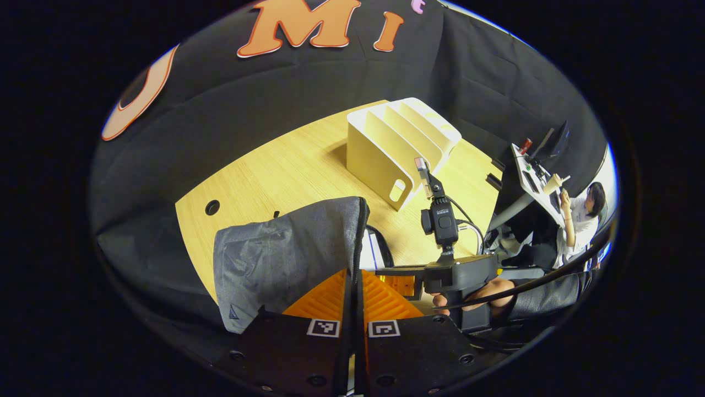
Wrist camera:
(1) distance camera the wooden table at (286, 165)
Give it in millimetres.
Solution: It's about 526 millimetres away.
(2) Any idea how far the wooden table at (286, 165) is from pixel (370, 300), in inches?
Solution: Close to 20.6 inches.
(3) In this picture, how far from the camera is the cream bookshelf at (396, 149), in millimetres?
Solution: It's 444 millimetres away.
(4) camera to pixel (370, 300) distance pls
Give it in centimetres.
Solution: Around 9.5 centimetres.
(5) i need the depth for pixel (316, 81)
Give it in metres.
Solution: 0.473 metres or so.
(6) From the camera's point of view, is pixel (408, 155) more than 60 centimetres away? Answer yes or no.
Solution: No.
